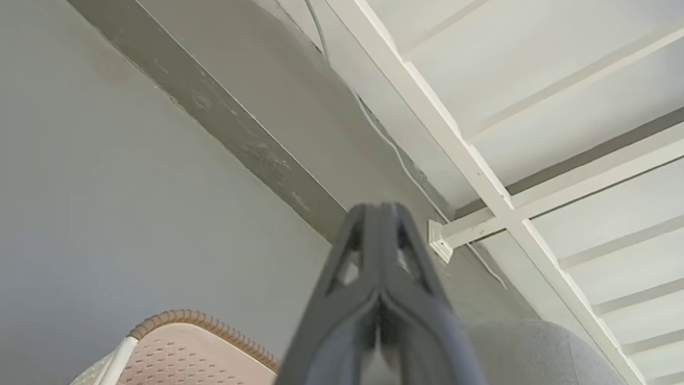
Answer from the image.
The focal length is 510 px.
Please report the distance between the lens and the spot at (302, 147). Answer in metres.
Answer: 0.761 metres
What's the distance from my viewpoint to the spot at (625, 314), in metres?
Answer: 1.091 metres
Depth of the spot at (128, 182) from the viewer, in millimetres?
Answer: 579 millimetres
